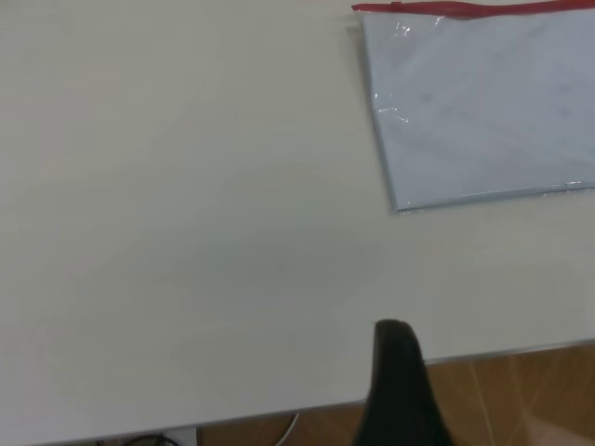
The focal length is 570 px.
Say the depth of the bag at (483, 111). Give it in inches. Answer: About 22.1 in.
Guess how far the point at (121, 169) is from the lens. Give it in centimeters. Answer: About 53.3 cm.
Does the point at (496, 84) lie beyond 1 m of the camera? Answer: No.
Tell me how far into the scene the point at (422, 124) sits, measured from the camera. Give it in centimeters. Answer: About 55.5 cm.
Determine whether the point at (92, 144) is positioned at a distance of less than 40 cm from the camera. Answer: No.
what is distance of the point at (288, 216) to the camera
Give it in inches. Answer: About 20.2 in.
